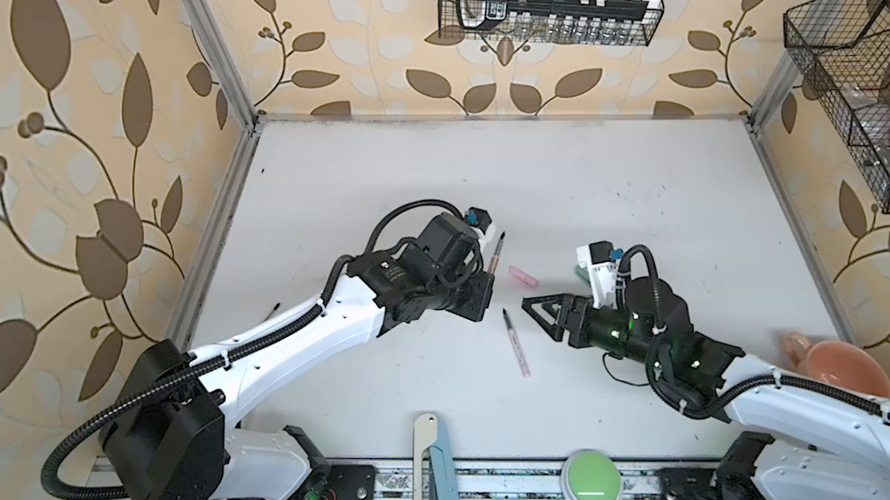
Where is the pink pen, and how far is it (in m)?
(519, 353), 0.883 m
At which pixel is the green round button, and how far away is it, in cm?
(591, 485), 74.1 cm
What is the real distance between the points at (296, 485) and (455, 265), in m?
0.318
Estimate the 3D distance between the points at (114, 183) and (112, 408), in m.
0.530
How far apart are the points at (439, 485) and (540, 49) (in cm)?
81.3
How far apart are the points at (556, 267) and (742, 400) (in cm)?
44.4
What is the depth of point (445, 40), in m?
1.111
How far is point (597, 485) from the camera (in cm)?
74.3
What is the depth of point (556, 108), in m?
1.232
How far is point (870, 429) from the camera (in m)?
0.469
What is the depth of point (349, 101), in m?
1.233
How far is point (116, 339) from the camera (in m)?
0.825
